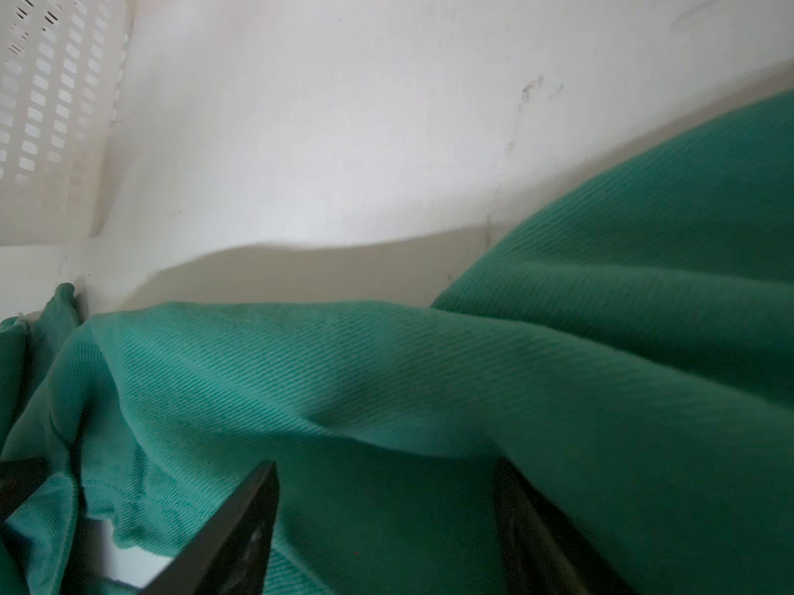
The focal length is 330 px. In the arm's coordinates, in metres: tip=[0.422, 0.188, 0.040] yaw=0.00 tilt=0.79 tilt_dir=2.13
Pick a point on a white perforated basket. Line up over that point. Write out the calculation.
White perforated basket: pixel (1, 103)
Going straight down, the gripper lands at: (413, 457)
Gap right in the image ≈ -0.239 m
Gap up in the image ≈ 0.173 m
Image right, in the arm's axes = (cos(yaw), sin(yaw)) = (cos(0.00), sin(0.00)) = (1.000, 0.000)
Image up, in the arm's axes = (-sin(yaw), cos(yaw)) = (0.000, 1.000)
Move = gap right · image right + gap up · image up = -0.239 · (1.000, 0.000) + 0.173 · (0.000, 1.000) = (-0.239, 0.173) m
Goal = tip + move = (0.422, 0.188) + (-0.239, 0.173) = (0.183, 0.361) m
Length of the move = √((-0.239)² + 0.173²) = 0.295 m
Lined up before moving (within 0.02 m)? 0.295 ≥ 0.02, so no
